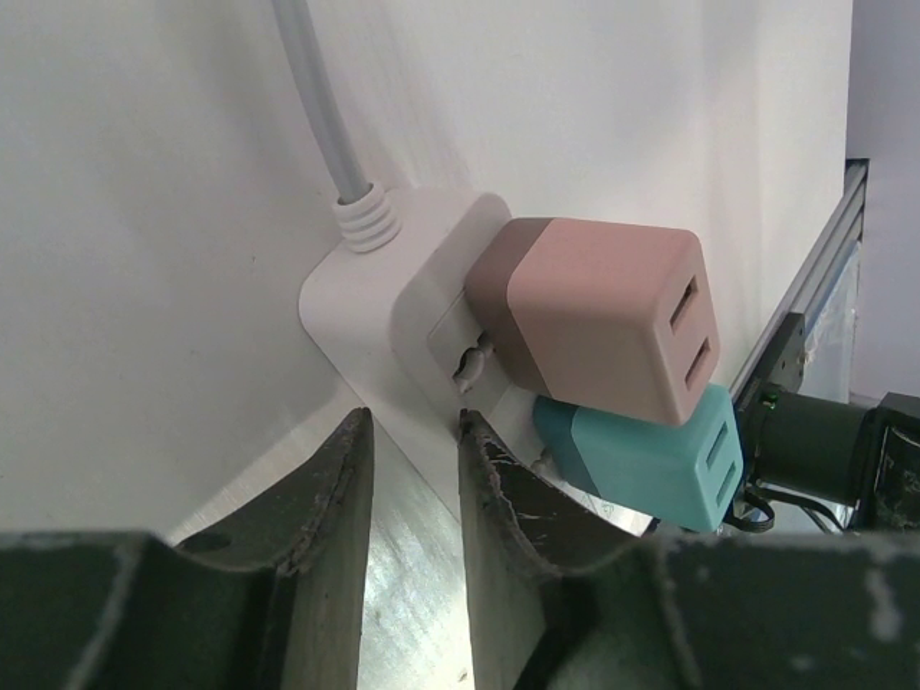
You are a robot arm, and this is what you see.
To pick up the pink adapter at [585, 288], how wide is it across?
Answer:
About 5.3 centimeters, judging by the image.
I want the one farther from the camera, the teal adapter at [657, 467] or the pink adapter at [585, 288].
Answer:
I think the teal adapter.
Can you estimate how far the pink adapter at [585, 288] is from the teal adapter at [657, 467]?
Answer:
It's about 5.6 centimeters.
